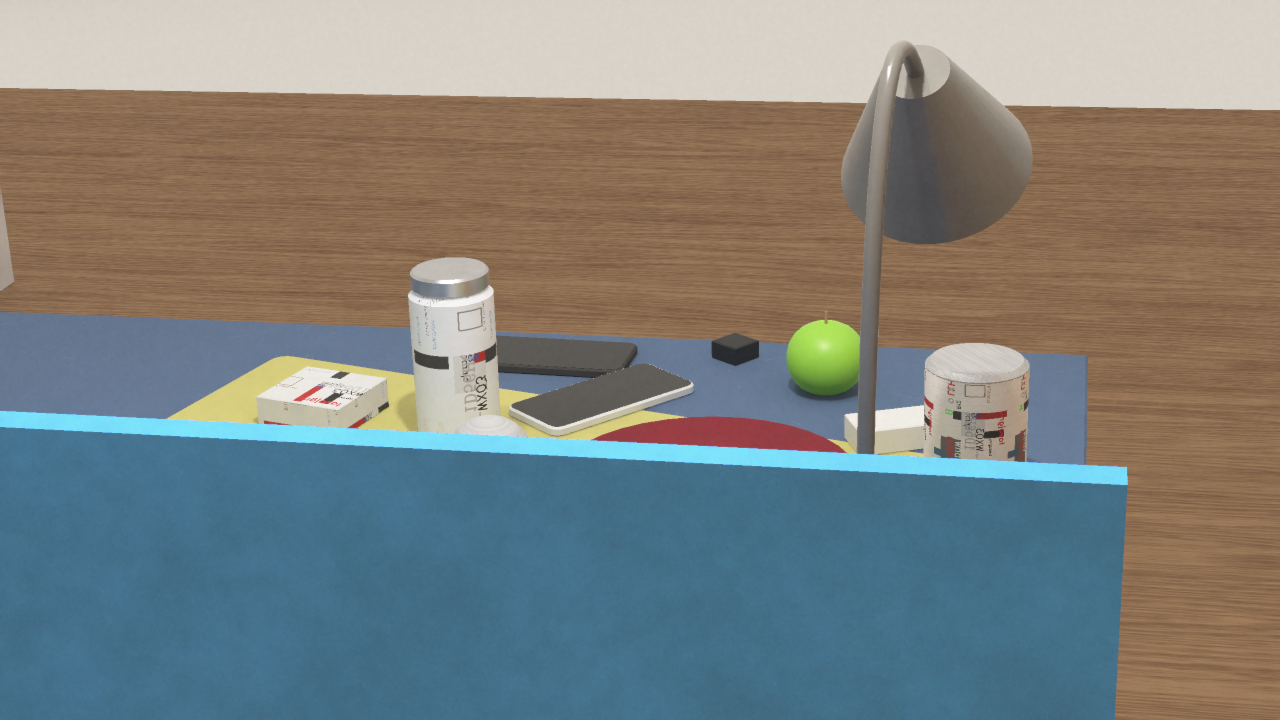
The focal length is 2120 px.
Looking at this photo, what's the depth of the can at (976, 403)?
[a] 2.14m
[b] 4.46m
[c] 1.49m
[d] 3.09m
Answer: c
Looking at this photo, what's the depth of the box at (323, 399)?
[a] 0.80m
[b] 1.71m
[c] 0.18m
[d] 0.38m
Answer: b
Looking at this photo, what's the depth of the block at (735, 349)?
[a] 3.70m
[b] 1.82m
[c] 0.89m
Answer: b
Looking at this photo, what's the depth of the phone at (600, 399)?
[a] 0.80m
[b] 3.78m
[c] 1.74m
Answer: c
